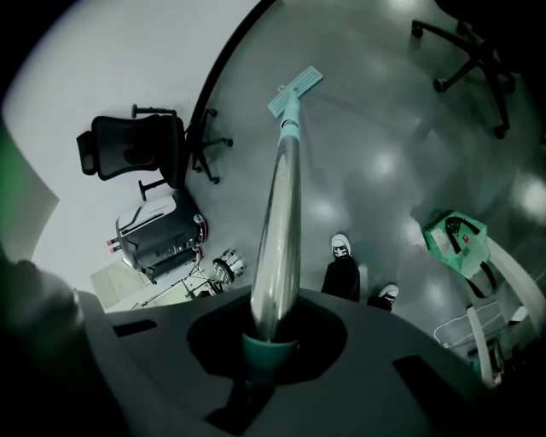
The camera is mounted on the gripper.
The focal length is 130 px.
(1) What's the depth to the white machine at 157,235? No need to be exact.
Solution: 45 in
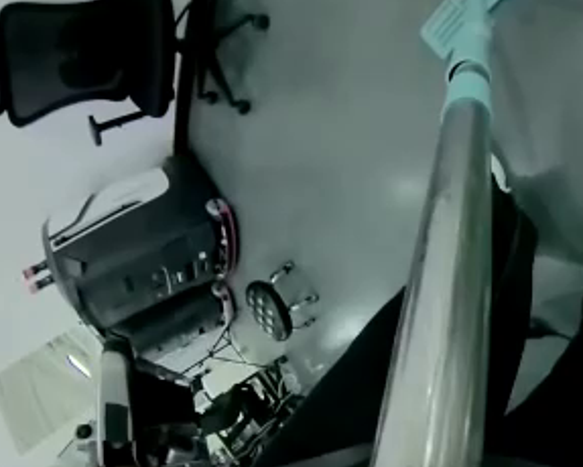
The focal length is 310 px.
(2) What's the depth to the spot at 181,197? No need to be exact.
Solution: 79 in
